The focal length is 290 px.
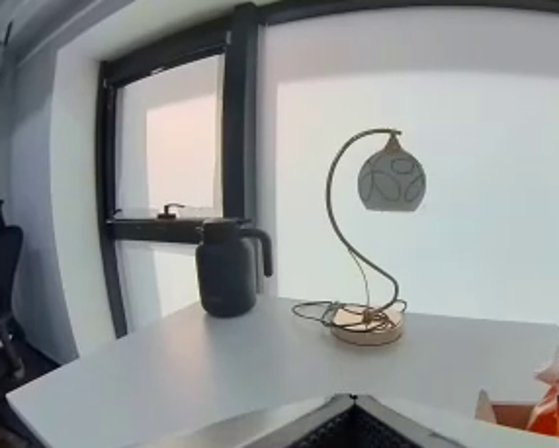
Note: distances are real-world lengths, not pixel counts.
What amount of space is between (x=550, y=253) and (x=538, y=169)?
291 mm

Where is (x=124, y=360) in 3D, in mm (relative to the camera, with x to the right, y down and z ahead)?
(-294, 241, 500)

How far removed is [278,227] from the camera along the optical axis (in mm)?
1190

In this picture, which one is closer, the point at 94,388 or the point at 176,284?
the point at 94,388

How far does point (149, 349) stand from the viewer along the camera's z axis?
0.542 meters

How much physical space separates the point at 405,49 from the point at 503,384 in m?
1.043

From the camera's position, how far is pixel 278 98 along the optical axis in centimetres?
113.8

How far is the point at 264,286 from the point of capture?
4.014 feet

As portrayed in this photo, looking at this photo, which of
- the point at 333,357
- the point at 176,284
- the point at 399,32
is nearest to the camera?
the point at 333,357

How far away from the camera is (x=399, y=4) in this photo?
871 millimetres

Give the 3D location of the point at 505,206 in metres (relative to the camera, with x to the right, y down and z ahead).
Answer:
(0.727, -0.074, 0.786)

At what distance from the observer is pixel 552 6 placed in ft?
2.007

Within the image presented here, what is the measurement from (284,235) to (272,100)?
53.5 cm

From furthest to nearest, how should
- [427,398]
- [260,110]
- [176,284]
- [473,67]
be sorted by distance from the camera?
[176,284], [260,110], [473,67], [427,398]

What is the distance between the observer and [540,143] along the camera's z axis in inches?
28.12

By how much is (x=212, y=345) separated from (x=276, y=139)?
2.731ft

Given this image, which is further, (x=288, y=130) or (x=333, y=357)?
(x=288, y=130)

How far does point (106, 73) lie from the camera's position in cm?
147.4

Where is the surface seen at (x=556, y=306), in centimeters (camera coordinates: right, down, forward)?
(94.0, 27.3, 71.1)

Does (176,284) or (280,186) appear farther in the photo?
(176,284)

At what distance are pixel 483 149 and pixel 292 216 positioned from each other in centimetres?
73.4

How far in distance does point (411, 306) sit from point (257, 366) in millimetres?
710

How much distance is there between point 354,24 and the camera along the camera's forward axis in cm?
97.3
